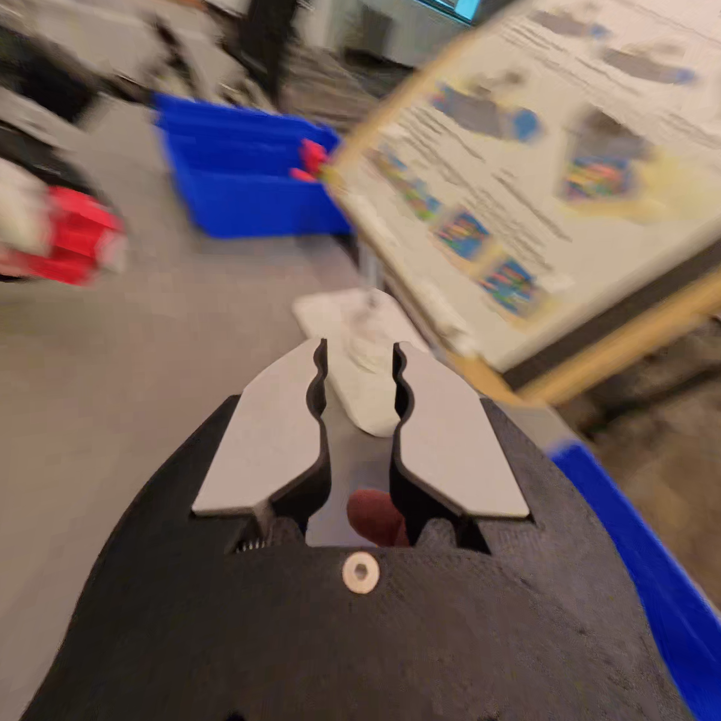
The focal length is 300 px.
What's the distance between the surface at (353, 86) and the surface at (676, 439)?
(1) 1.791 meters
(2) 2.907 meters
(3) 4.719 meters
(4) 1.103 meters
3
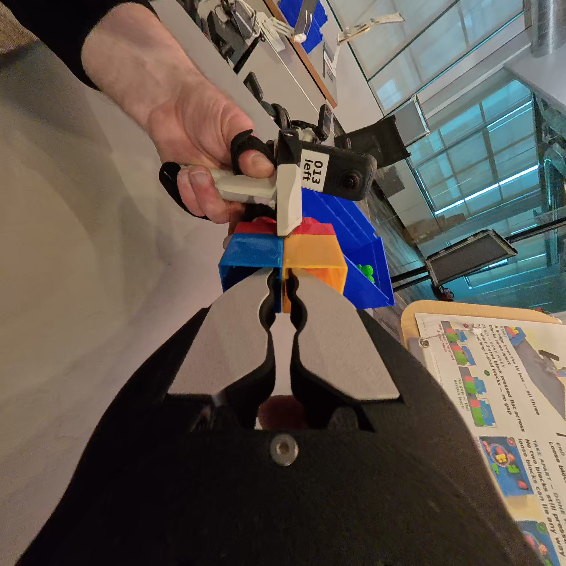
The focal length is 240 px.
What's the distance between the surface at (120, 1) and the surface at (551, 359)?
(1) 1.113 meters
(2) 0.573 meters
2
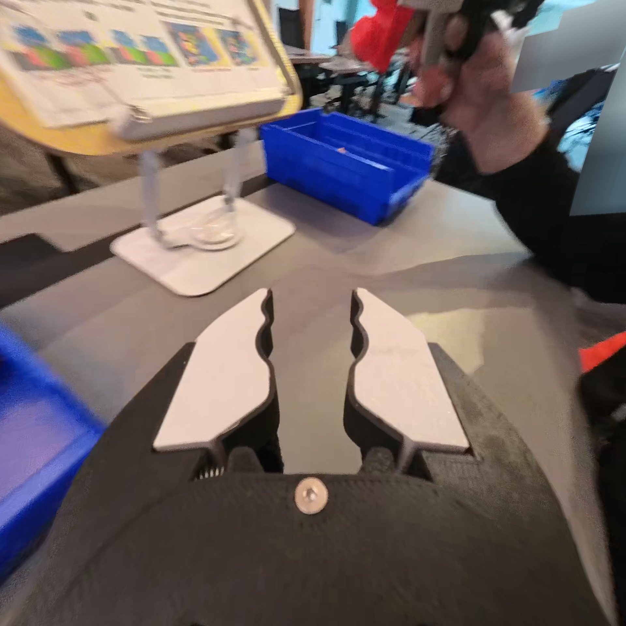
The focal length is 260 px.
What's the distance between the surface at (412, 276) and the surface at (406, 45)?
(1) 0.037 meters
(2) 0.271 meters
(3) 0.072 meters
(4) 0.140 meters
2
